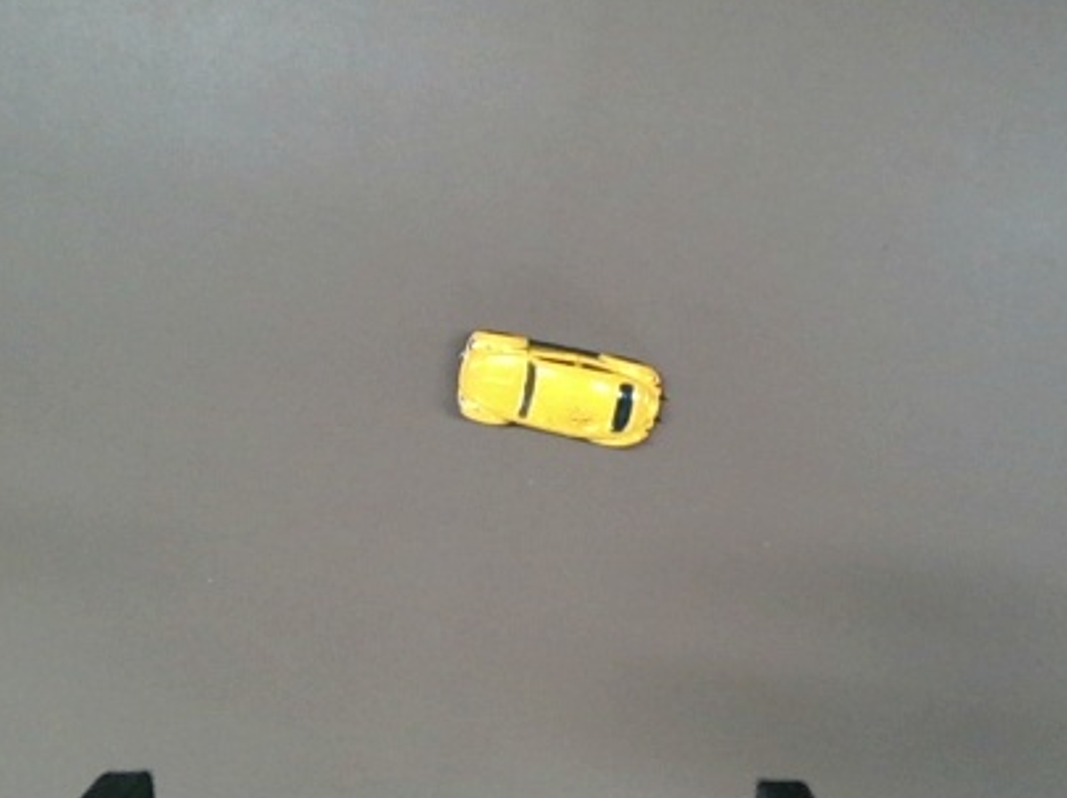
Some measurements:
Question: Whats the length of the car at (559, 388)
Answer: 4.2 in.

Question: Let's figure out how wide the car at (559, 388) is.
Answer: 1.7 in.

Question: From the camera, how far is the car at (559, 388)?
Answer: 20.1 in.

